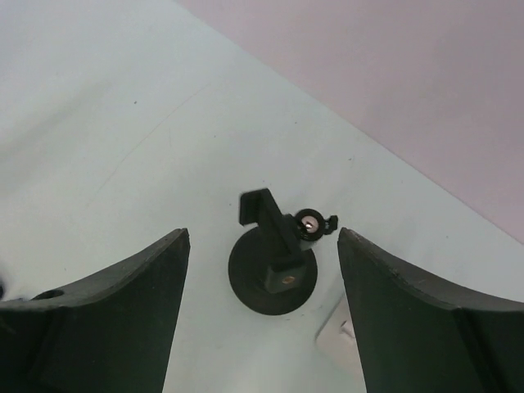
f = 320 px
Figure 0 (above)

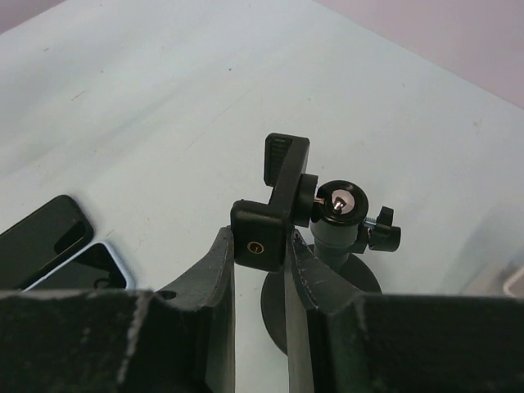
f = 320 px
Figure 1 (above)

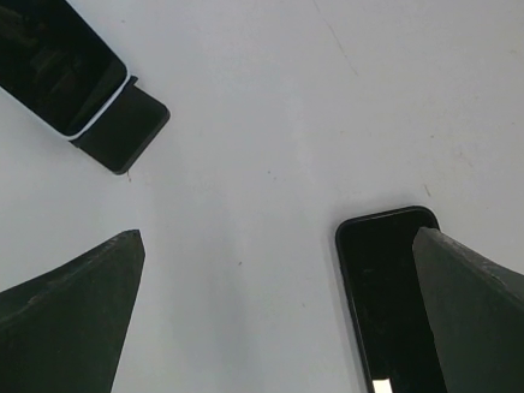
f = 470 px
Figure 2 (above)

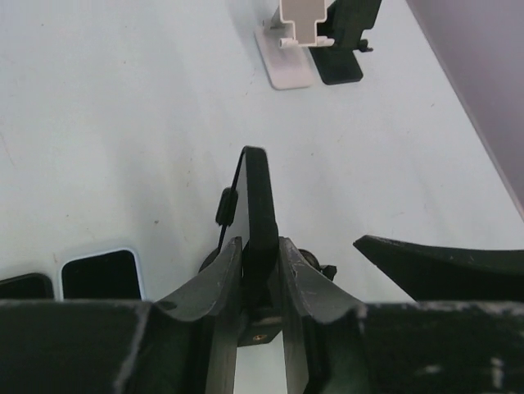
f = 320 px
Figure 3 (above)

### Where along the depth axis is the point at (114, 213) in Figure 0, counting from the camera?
404 mm.

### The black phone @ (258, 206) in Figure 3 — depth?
144 mm.

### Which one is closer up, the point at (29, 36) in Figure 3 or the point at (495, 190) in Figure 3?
The point at (29, 36) in Figure 3.

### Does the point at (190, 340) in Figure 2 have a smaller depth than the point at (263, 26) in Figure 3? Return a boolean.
True

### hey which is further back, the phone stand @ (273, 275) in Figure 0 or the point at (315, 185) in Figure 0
The point at (315, 185) in Figure 0.

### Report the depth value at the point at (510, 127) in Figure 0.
362 mm.

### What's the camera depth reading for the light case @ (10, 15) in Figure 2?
286 mm.

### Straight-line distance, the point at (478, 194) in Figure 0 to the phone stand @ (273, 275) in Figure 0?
393 mm.

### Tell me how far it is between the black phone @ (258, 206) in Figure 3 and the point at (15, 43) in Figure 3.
431 mm.

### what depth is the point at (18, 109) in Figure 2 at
421 mm.

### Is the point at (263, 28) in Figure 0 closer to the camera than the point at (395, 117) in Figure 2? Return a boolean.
False

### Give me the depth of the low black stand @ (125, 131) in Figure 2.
393 mm.

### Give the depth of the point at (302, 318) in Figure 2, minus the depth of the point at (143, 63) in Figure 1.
-155 mm.

